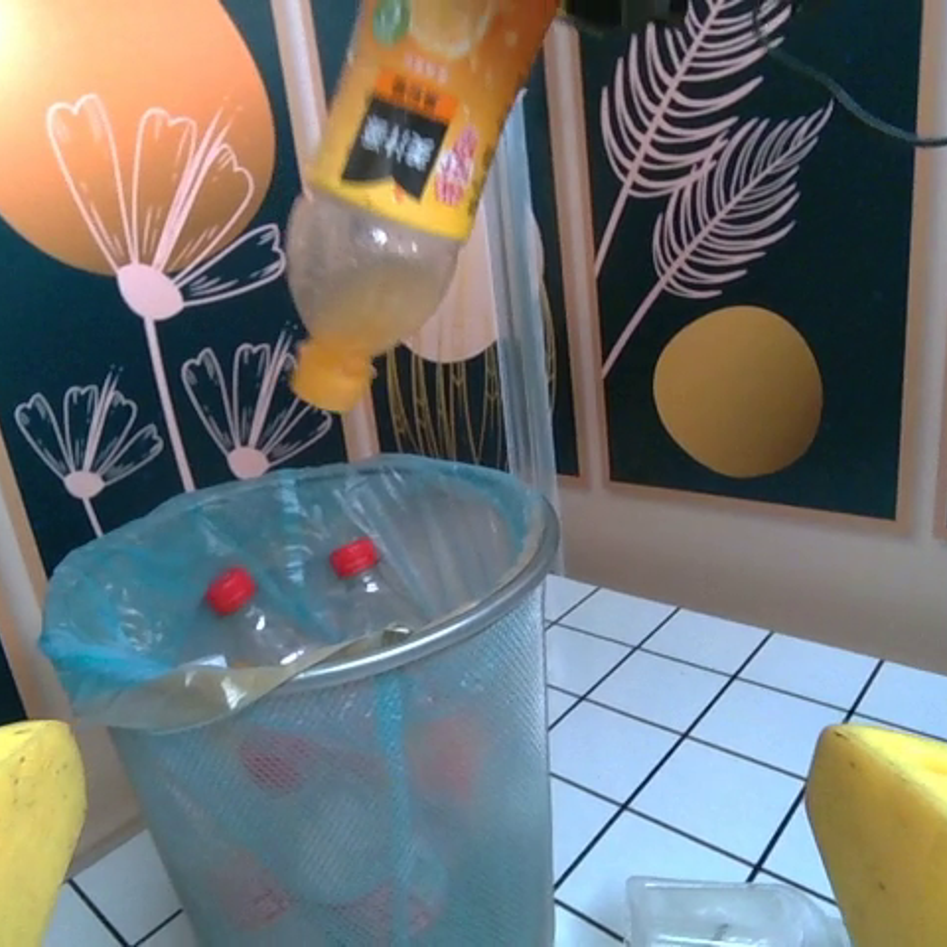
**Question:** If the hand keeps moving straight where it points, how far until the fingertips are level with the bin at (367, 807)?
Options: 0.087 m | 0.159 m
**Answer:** 0.159 m

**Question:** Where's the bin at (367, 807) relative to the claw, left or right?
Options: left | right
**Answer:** left

